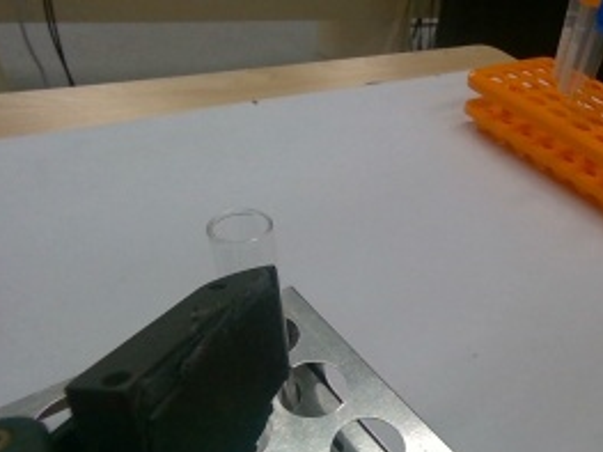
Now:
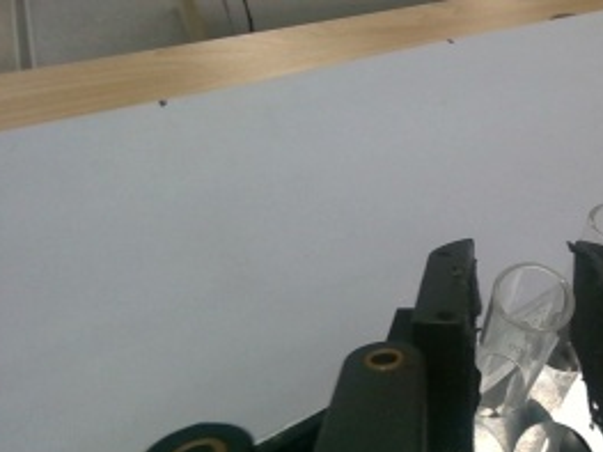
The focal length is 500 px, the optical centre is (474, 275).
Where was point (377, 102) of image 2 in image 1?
[168, 155]
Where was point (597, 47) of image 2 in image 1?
[398, 109]
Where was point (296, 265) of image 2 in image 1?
[50, 312]
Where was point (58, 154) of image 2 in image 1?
out of view
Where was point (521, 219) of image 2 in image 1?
[307, 257]
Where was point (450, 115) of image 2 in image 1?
[245, 168]
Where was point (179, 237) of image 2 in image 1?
out of view
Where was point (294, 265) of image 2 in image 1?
[47, 312]
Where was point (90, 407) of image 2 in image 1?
out of view
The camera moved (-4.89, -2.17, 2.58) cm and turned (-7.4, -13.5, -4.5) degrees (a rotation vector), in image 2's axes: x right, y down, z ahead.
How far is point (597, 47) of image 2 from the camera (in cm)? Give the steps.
Same point in image 1: (398, 109)
Lens distortion: small
Without the rotation = (398, 109) rotated by (7.4, 13.5, 4.5) degrees = (532, 33)
Shift in x = 532 - 597 = -65 px
Pixels from centre = 532 - 474 = 58 px
Depth = (focal length · move right - pixels from centre · move ahead) / shift = (500 · (-4.89) - 58 · 2.58) / (-65) = (-2445 - 149.64) / (-65) = -2594.64 / (-65) = 39.9 cm
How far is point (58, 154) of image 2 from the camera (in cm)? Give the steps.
Same point in image 1: out of view, so can't triangulate
Depth by eye ≈ 25.5 cm
